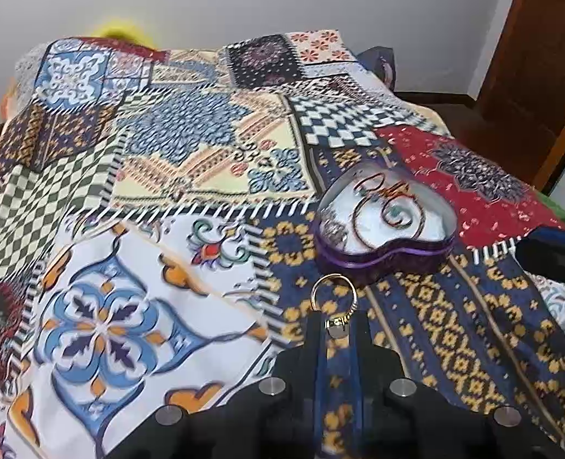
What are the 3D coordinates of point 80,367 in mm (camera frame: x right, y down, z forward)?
(-101, 64, 132)

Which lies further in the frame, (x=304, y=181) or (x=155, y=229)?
(x=304, y=181)

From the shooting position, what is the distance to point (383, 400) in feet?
0.241

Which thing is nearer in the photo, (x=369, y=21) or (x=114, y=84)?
(x=114, y=84)

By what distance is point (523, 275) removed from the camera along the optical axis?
0.204m

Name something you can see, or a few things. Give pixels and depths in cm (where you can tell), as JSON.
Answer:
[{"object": "patterned bedspread", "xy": [131, 267], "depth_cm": 19.8}, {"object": "gold hoop earring", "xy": [334, 292]}, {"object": "purple heart-shaped jewelry box", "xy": [385, 223], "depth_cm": 23.0}]

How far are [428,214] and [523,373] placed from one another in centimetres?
12.9

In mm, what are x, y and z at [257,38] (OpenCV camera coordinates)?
(-78, -460, 726)

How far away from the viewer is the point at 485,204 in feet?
0.870

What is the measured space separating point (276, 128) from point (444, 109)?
1.915m

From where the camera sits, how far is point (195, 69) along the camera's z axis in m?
0.626

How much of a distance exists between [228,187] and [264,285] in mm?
98

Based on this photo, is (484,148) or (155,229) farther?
(484,148)

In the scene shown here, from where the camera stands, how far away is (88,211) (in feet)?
0.734

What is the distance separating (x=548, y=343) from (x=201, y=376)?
0.218 m

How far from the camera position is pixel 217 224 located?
24.9 cm

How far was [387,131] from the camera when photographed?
36.4 cm

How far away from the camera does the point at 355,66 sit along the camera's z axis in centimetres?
65.7
